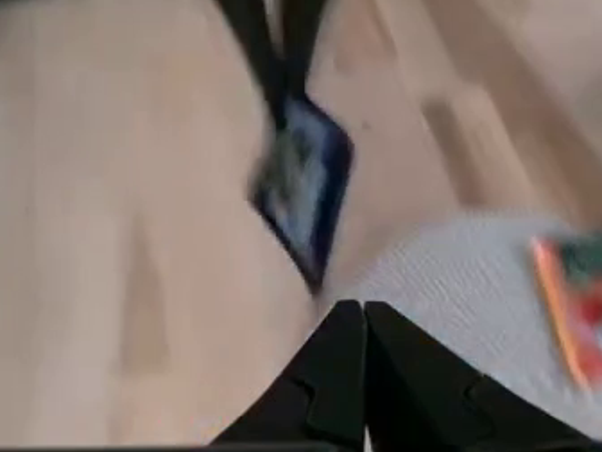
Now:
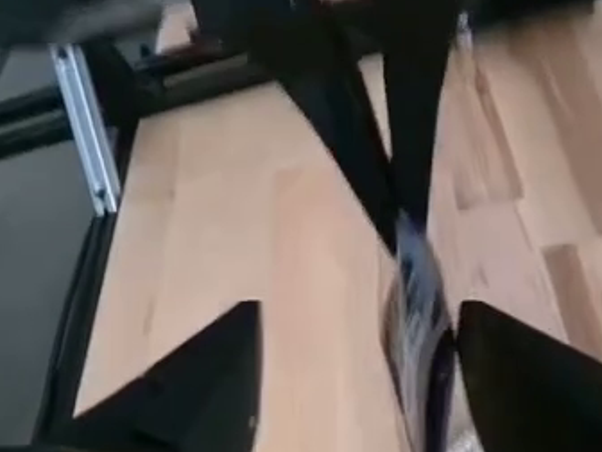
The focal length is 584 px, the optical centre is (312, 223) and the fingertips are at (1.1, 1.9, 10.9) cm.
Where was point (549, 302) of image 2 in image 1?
[430, 146]
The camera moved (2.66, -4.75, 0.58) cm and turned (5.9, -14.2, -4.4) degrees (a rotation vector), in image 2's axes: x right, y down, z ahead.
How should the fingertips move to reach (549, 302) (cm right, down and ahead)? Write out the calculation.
In image 1: (430, 146)
Lens distortion: small
Corrected for the turn = (430, 146) rotated by (-5.9, 14.2, 4.4) degrees = (594, 219)
Disparity in y = 219 − 302 = -83 px
Pixels from centre = 219 − 223 = -4 px
Depth = (focal length × move down − pixels from centre × move ahead) ÷ disparity = (584 × (-4.75) − (-4) × 0.58) ÷ (-83) = (-2774 − (-2.32)) ÷ (-83) = -2771.68 ÷ (-83) = 33.4 cm
Right of the camera = (x − centre x) × depth ÷ focal length = (549 − 312) × 33.4 ÷ 584 = 13.6 cm
Down from the camera = (y − centre y) × depth ÷ focal length = (302 − 223) × 33.4 ÷ 584 = 4.5 cm
Offset = (right, down, depth) − fingertips = (13.6, 4.5, 33.4) − (1.1, 1.9, 10.9) = (12.5, 2.6, 22.5) cm
Between the fingers? no
